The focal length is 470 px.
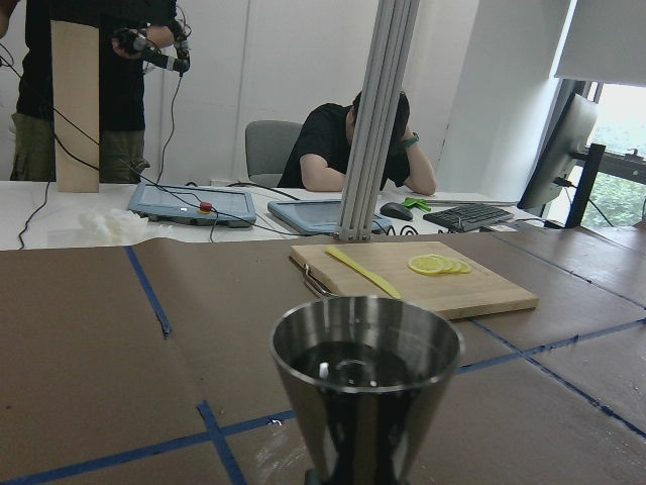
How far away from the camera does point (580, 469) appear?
420 millimetres

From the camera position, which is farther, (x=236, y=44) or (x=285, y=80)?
(x=285, y=80)

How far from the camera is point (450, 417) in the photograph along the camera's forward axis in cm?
45.7

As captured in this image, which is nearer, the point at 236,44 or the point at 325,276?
the point at 325,276

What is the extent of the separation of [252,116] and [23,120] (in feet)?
4.854

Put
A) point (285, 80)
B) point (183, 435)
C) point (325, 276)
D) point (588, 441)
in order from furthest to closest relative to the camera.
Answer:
point (285, 80)
point (325, 276)
point (588, 441)
point (183, 435)

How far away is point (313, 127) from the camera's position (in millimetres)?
1698

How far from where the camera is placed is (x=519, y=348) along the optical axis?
615 mm

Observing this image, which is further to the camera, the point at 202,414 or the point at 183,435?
the point at 202,414

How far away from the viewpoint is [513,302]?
713 millimetres

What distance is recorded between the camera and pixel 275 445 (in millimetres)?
386

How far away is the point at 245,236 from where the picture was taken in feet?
3.610

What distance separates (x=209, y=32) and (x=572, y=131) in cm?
189.4

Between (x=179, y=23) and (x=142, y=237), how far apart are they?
668mm

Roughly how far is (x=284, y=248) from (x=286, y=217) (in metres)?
0.433

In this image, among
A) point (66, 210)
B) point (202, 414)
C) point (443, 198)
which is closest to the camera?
point (202, 414)

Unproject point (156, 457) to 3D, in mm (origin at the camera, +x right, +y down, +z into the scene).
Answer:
(-126, 160, 354)

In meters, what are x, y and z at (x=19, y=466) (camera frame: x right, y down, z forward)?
(-0.213, 0.155, 0.326)

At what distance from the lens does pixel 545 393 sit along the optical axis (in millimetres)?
524

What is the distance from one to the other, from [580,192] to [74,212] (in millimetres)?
1382

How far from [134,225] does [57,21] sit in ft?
1.743

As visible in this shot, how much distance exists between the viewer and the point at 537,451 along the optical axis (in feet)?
1.422

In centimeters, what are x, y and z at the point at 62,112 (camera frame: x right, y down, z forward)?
(-62.0, -31.4, 111.0)
